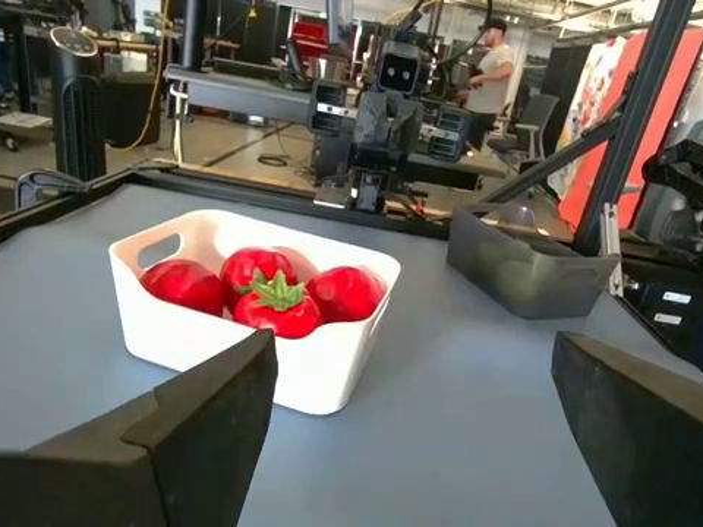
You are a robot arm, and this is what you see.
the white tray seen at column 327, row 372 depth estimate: 31.3 centimetres
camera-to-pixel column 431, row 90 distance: 57.6 centimetres
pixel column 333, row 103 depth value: 56.4 centimetres
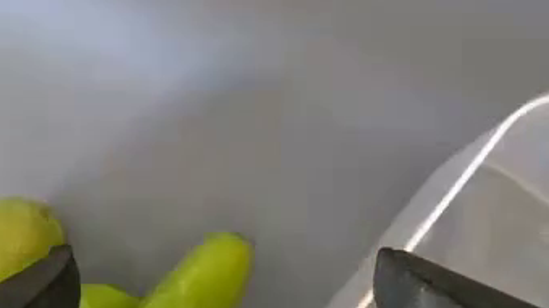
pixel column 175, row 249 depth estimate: 24.8 centimetres
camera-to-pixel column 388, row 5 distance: 26.7 centimetres
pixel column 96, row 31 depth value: 26.3 centimetres
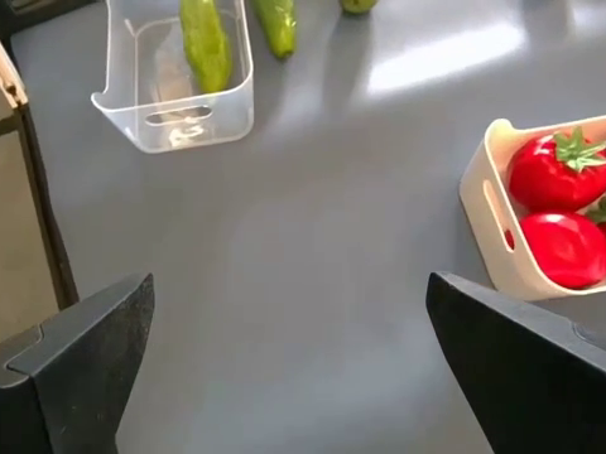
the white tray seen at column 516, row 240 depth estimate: 30.0 centimetres
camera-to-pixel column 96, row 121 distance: 42.4 centimetres
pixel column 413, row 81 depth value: 43.8 centimetres
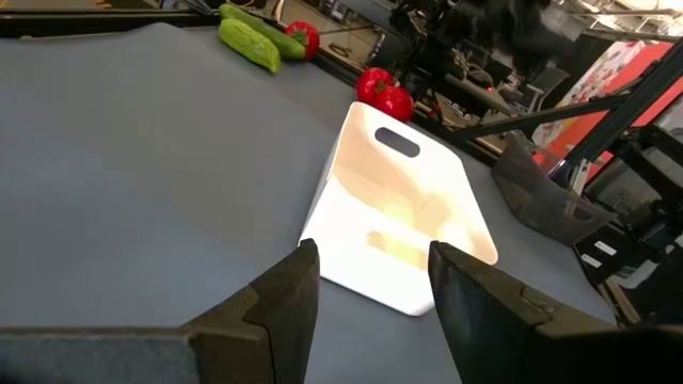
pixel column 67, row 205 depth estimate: 21.6 centimetres
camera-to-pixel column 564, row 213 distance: 52.7 centimetres
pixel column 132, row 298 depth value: 19.0 centimetres
